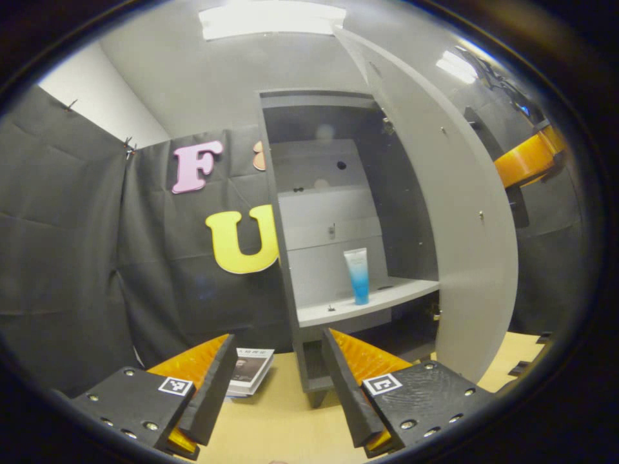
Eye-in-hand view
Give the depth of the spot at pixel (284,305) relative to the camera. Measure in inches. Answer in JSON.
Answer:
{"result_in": 34.9}
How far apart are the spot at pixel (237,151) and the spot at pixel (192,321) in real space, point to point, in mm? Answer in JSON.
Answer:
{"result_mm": 1072}
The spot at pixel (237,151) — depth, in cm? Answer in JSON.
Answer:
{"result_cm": 104.8}
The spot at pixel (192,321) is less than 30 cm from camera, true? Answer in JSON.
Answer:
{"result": false}
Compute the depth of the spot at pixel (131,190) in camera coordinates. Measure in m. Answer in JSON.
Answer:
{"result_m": 0.794}
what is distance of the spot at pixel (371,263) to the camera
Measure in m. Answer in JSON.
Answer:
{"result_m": 0.747}
